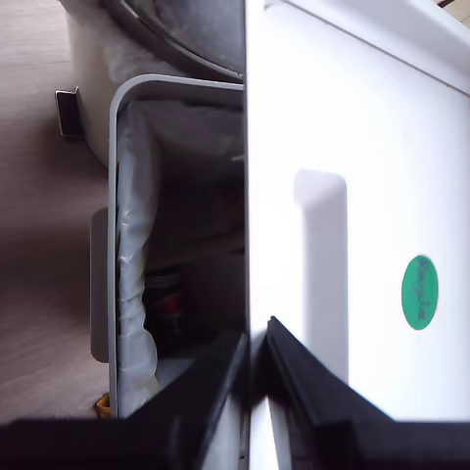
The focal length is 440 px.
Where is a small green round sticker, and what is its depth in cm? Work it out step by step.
Position in the image: (418, 293)
Edge pixels: (420, 255), (420, 329)
Apparent span = 329 − 255 = 74 px
True span ≈ 3.6 cm
Depth = focal length × true span / apparent span = 440 × 3.6 / 74 = 21.4 cm
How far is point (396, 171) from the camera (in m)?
0.197
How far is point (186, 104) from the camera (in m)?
0.295
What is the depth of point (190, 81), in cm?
27.6
